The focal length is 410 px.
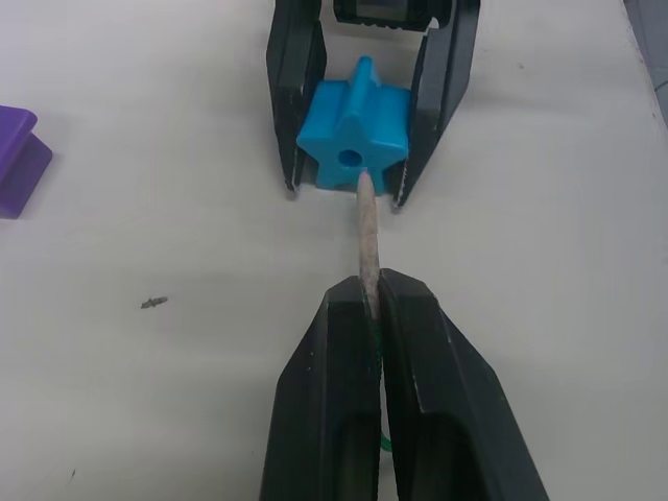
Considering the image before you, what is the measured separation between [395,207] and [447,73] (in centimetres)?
4.2

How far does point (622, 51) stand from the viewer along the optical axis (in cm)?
16.7

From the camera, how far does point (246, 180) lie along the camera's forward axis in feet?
0.445

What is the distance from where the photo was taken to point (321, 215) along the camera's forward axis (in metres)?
0.130

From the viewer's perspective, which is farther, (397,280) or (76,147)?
(76,147)

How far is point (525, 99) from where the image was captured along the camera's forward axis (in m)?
0.150

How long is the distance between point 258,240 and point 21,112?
82mm

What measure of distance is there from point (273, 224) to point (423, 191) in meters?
0.050

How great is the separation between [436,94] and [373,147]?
0.077 feet

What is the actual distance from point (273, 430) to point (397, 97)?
0.105 meters

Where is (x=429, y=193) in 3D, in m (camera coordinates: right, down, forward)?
(0.031, -0.018, 0.136)

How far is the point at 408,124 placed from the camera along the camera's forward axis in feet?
0.395

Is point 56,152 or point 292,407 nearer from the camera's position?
point 292,407

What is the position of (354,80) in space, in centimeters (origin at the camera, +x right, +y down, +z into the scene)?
(0.6, -5.0, 12.2)

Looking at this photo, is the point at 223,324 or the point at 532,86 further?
the point at 532,86

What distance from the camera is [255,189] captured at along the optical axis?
134 millimetres

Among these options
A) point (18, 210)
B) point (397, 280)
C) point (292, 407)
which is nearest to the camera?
point (292, 407)

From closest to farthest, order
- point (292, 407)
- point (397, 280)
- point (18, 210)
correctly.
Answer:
point (292, 407) → point (397, 280) → point (18, 210)

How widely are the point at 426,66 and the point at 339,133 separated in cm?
3.2

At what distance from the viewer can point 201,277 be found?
11.6 cm

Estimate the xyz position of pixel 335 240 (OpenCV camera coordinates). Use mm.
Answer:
(0, -3, 125)

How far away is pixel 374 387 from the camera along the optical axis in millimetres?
61

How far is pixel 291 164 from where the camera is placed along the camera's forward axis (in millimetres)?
123
